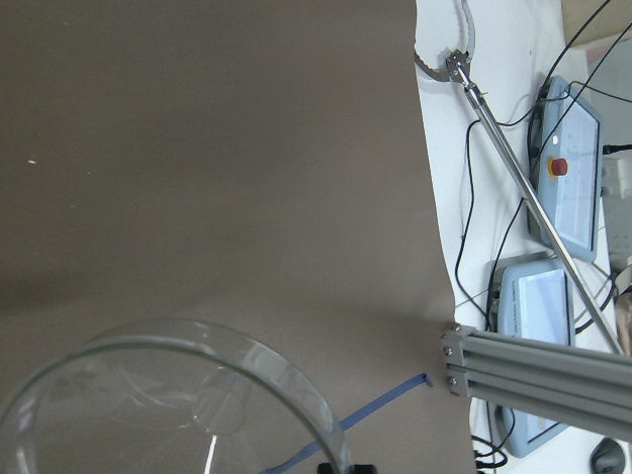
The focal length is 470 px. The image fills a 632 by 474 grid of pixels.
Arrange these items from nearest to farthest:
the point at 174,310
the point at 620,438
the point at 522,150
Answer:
the point at 174,310, the point at 620,438, the point at 522,150

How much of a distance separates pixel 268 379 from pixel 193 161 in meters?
0.17

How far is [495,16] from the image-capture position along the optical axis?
71.8cm

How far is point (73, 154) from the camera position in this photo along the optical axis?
264 mm

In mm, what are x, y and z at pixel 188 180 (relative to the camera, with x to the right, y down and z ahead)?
(-83, -37, 307)

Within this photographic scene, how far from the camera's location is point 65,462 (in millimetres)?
243

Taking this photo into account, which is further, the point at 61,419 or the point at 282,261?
the point at 282,261

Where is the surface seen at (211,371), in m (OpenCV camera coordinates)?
(-0.058, 0.075, 0.260)

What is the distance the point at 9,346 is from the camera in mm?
244

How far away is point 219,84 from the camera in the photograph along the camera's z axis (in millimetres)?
321

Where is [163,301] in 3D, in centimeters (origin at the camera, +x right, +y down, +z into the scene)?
(-9.6, 4.1, 29.5)

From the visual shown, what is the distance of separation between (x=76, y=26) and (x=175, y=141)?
0.08m

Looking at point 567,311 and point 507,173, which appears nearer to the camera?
point 507,173

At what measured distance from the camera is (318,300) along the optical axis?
370 mm

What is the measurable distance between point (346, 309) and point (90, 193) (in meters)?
0.21

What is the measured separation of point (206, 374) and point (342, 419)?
0.16 m

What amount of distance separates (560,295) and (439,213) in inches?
12.26

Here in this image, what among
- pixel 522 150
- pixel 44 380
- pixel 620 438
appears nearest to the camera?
pixel 44 380

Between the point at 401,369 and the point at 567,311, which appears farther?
the point at 567,311

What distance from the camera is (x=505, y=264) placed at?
724 mm

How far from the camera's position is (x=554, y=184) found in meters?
0.76

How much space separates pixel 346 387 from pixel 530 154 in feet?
1.84

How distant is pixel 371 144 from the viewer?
1.334ft
